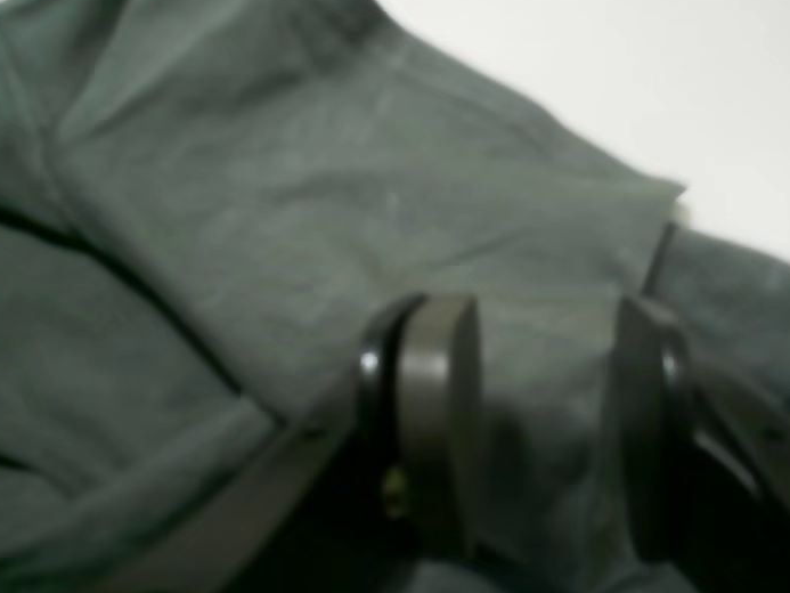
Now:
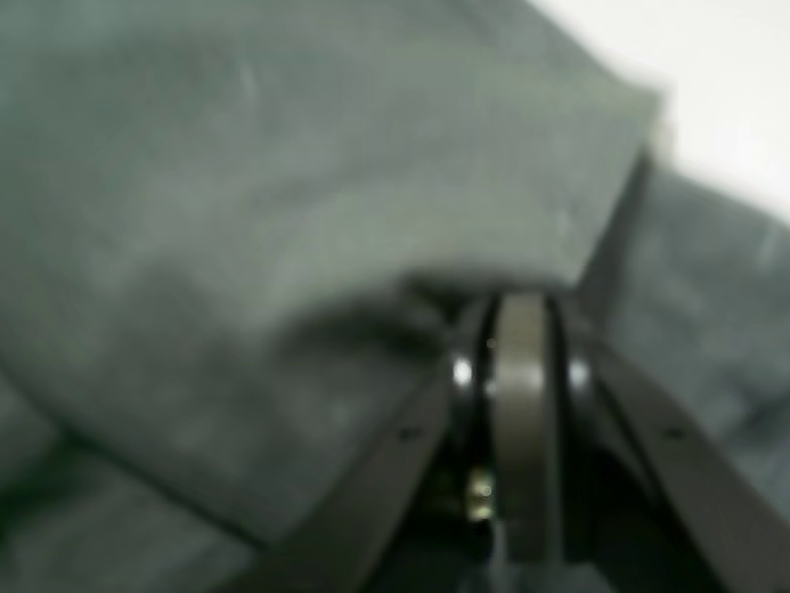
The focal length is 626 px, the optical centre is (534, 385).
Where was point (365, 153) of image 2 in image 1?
[471, 229]
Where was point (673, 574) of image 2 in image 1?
on the gripper
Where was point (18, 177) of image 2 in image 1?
[237, 260]
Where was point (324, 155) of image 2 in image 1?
[442, 232]
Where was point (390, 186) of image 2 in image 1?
[490, 249]
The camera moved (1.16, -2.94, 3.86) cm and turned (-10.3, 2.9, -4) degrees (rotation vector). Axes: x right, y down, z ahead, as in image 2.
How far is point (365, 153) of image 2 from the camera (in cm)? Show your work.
Same point in image 1: (471, 229)
Lens distortion: small
Corrected for the turn = (471, 229) rotated by (10.3, -2.9, 4) degrees = (450, 95)
Shift in x = 450 - 365 = 85 px
Pixels from centre = 450 - 534 = -84 px
Depth = (focal length × move right - pixels from centre × move ahead) / shift = (626 × 1.16 - (-84) × 3.86) / 85 = (726.16 - (-324.24)) / 85 = 1050.4 / 85 = 12.4 cm
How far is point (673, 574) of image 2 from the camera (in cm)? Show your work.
Same point in image 1: it moves with the camera, so can't triangulate
Depth by eye ≈ 7.0 cm
